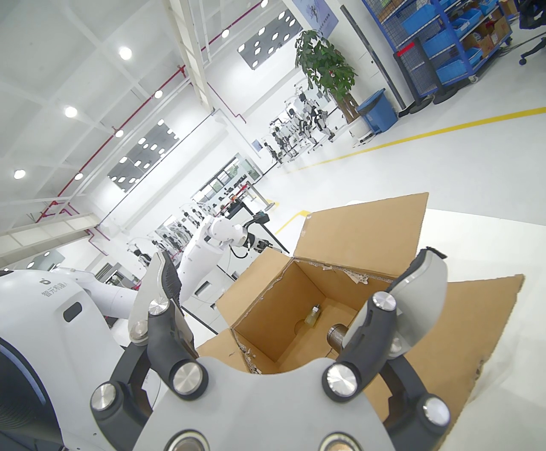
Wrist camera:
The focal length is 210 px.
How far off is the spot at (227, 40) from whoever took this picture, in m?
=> 5.29 m
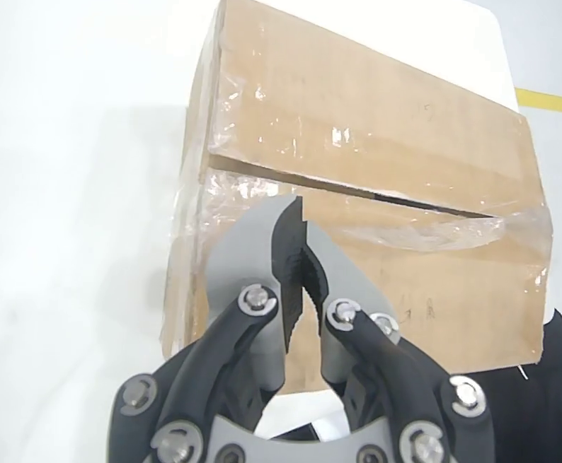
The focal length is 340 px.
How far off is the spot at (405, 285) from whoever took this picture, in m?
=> 0.22 m
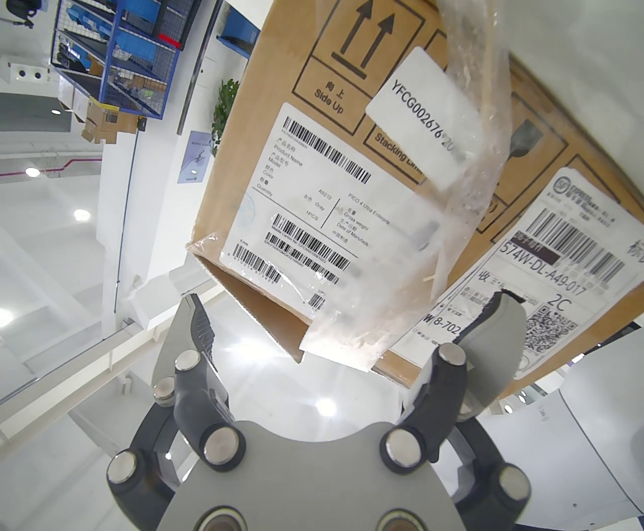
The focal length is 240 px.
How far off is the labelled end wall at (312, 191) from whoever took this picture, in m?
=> 0.13 m
